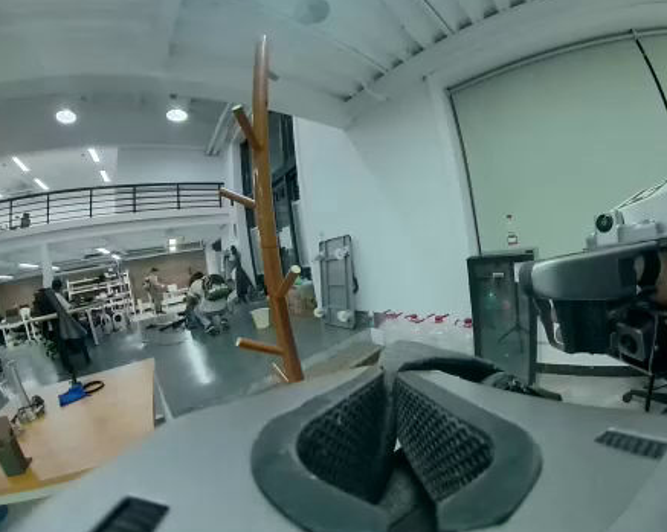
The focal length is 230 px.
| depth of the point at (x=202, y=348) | 2.76 metres. |
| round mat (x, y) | Round mat not found. |
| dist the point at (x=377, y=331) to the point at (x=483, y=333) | 1.36 metres. |
